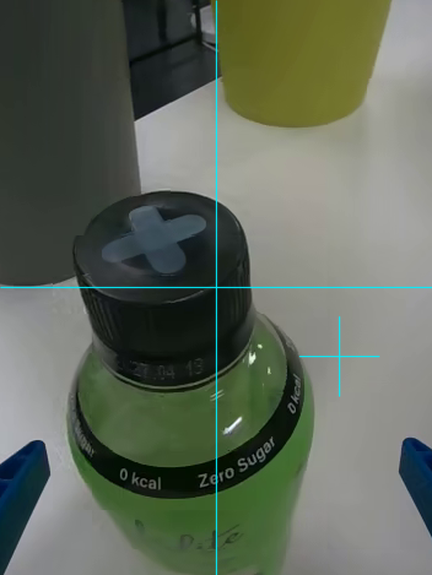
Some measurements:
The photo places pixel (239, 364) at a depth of 9.5 centimetres.
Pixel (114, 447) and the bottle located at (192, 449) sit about 1.7 centimetres from each other.
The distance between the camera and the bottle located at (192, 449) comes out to 9.5 centimetres.
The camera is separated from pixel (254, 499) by 10.3 centimetres.
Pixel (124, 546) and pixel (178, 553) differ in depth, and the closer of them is pixel (178, 553).
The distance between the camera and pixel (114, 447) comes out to 9.9 centimetres.
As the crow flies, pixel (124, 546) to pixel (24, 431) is 9.5 centimetres.
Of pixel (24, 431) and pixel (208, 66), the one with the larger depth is pixel (208, 66).
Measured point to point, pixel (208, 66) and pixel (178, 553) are 238.7 centimetres apart.
